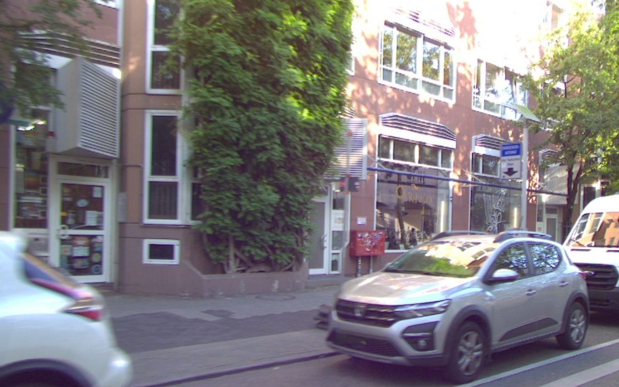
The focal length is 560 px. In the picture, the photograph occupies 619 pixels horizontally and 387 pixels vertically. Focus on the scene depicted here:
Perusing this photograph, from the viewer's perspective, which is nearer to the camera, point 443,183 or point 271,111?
point 271,111

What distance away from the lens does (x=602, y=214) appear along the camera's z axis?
1136 centimetres

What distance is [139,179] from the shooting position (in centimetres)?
1209

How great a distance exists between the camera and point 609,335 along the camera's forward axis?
8090 mm

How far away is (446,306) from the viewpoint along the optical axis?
5.62 metres

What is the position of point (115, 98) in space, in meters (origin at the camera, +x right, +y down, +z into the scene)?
(-4.03, -1.88, 12.23)

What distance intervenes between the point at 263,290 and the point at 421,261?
6.49 meters

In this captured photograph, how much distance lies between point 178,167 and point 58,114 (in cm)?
247

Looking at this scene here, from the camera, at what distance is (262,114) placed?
11835mm

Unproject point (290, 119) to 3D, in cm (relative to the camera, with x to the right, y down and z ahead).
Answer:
(-39, -153, 1230)

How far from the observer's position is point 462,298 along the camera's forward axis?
221 inches

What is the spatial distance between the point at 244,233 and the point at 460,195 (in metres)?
10.5

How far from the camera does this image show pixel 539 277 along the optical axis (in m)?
6.69

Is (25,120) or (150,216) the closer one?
(25,120)

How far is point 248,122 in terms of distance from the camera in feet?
38.7

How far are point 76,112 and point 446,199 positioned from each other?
1336cm

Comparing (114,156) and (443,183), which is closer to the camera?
(114,156)

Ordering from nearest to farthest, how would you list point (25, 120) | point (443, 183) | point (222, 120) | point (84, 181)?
point (25, 120), point (222, 120), point (84, 181), point (443, 183)

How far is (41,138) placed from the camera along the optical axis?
39.7 ft

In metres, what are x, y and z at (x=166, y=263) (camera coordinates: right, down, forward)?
(-2.98, 1.43, 11.91)

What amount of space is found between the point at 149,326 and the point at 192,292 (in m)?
3.50

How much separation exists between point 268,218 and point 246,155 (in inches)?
55.2

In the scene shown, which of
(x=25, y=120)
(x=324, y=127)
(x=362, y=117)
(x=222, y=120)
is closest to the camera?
(x=25, y=120)
